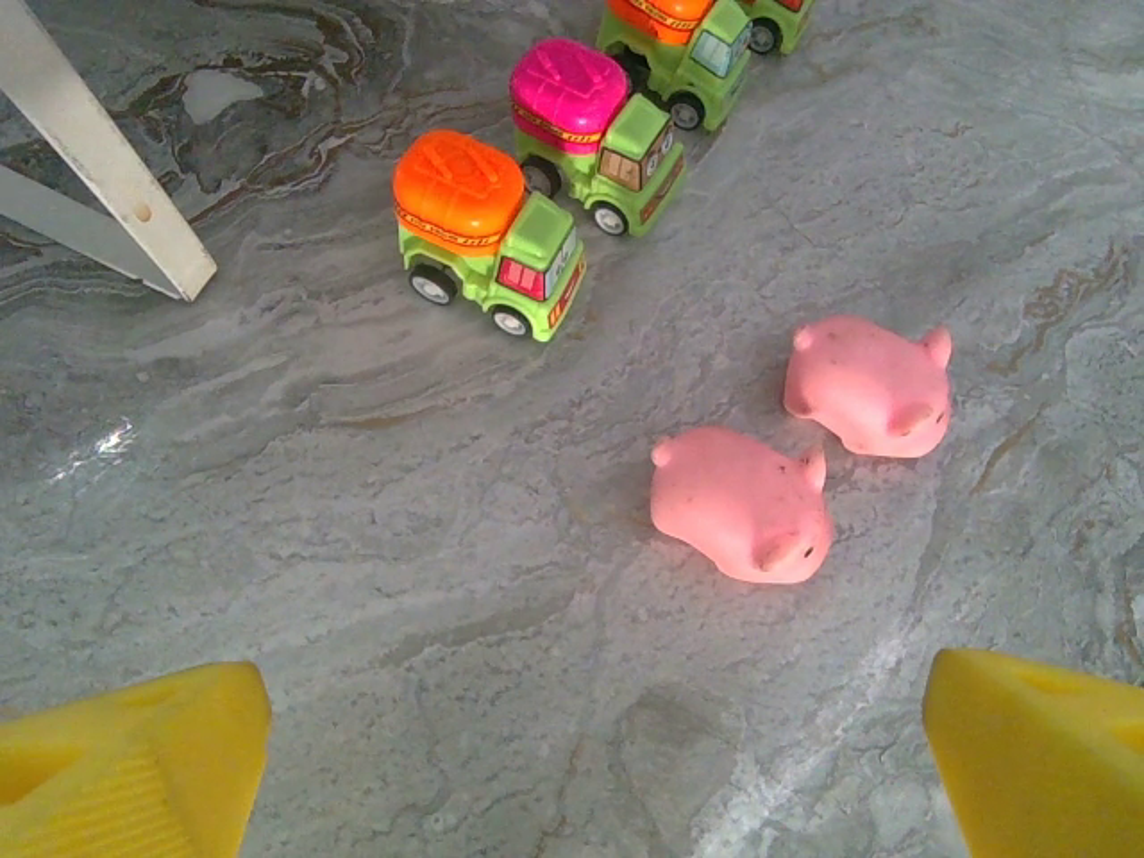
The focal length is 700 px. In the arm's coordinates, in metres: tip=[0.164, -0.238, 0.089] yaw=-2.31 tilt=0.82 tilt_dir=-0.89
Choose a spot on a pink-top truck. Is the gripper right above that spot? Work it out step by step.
Pink-top truck: pixel (597, 142)
Going straight down, the gripper lands at: (539, 696)
Offset right in the image ≈ 0.009 m
Offset up in the image ≈ 0.137 m
Image right, in the arm's axes = (cos(yaw), sin(yaw)) = (cos(-2.31), sin(-2.31)) = (-0.674, -0.739)
Image up, in the arm's axes = (-sin(yaw), cos(yaw)) = (0.739, -0.674)
Move = offset right × image right + offset up × image up = 0.009 × (-0.674, -0.739) + 0.137 × (0.739, -0.674) = (0.095, -0.099) m
Target = tip + move = (0.164, -0.238) + (0.095, -0.099) = (0.259, -0.337) m
Distance to move = √(0.095² + (-0.099)²) = 0.137 m
Lined up (within 0.02 m)? 0.137 ≥ 0.02, so no
